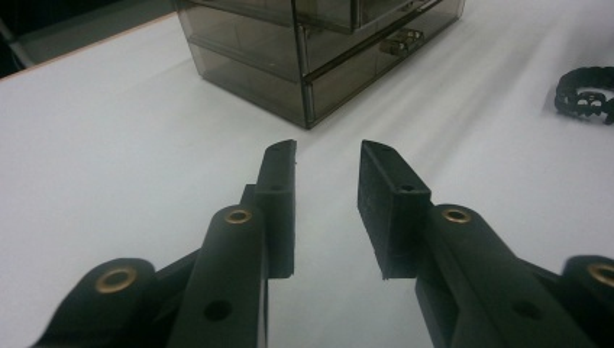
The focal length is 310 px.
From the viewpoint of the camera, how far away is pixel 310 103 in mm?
200

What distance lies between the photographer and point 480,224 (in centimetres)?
6.8

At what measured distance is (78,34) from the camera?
1419 mm

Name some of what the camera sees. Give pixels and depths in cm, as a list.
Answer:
- smoky drawer box (319, 50): 18.4 cm
- white table (109, 145): 22.2 cm

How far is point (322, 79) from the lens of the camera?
0.197 metres

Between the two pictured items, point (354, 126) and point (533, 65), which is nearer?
point (354, 126)

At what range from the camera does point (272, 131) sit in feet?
0.710

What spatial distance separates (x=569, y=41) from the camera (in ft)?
0.888

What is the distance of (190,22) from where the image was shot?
0.236m

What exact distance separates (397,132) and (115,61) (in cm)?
30.0

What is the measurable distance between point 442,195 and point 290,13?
0.403 ft

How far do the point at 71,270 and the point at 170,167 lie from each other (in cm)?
7.5

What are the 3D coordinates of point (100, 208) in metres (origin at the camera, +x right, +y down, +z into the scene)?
(-0.117, 0.020, 0.178)

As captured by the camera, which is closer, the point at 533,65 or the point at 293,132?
the point at 293,132

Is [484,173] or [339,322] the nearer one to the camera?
[339,322]

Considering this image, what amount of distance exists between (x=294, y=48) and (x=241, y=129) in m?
0.073

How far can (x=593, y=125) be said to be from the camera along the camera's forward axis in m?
0.193

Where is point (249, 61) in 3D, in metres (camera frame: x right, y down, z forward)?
(-0.038, -0.075, 0.211)
